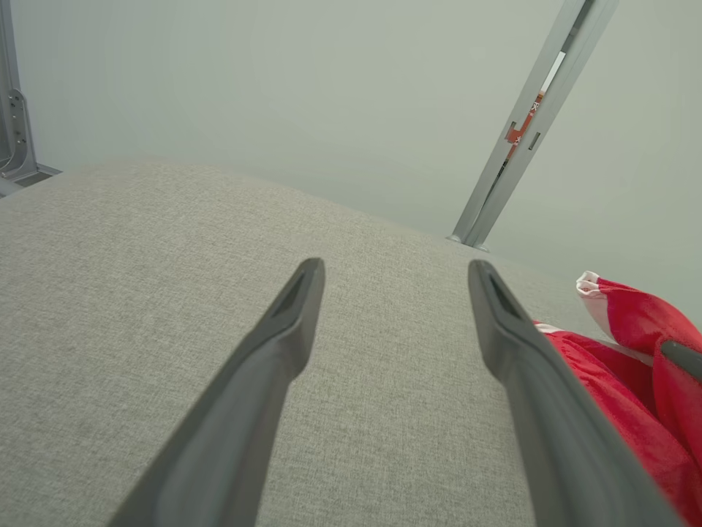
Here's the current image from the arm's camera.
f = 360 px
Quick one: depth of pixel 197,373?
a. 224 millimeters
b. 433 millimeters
a.
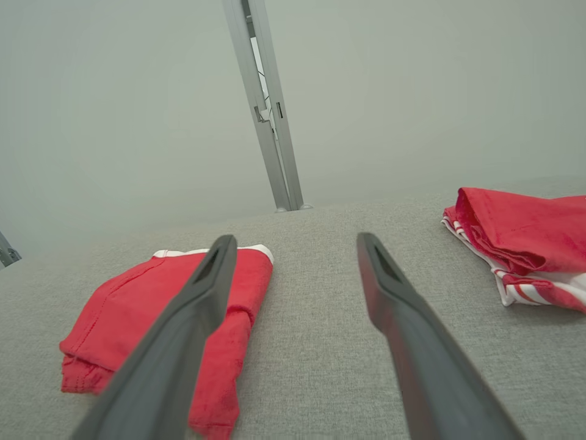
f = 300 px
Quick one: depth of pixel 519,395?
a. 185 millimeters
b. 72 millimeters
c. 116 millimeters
a.
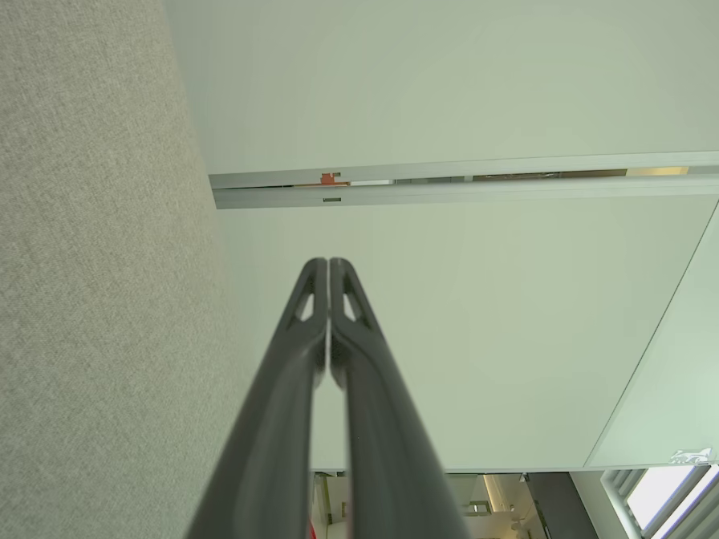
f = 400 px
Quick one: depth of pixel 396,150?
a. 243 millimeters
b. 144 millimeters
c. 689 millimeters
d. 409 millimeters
c.
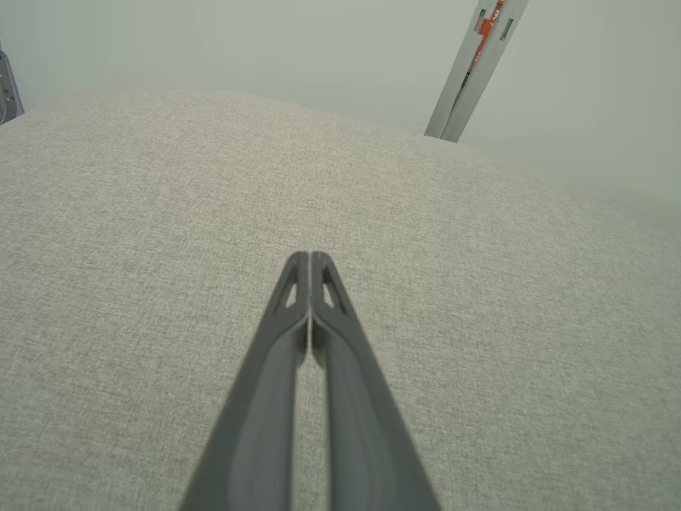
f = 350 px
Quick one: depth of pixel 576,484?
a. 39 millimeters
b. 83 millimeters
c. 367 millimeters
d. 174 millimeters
d.
